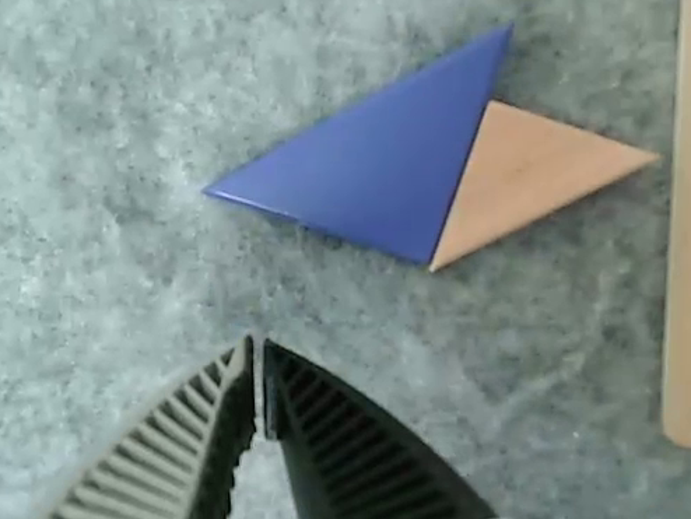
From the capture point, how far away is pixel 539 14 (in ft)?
0.382

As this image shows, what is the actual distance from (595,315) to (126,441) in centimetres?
8.8

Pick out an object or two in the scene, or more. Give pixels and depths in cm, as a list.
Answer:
- blue triangle (378, 158): 11.3 cm
- plain wood triangle (525, 172): 11.3 cm

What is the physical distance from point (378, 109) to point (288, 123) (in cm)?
1.7

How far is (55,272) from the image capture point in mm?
122

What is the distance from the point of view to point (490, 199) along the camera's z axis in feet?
0.374

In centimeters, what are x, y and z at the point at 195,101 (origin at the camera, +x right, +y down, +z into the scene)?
(-2.8, -2.9, 11.7)

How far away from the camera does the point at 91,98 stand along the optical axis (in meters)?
0.116

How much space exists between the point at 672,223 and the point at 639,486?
2.14 inches

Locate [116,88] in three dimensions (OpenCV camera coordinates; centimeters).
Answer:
(-4.2, -3.2, 11.6)

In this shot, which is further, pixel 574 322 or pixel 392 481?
pixel 574 322

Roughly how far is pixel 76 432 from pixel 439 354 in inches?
2.98

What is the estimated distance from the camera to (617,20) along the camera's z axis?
117 mm

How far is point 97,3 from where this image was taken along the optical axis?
11.4 centimetres

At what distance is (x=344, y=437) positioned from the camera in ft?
0.320

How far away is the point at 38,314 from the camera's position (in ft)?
0.404
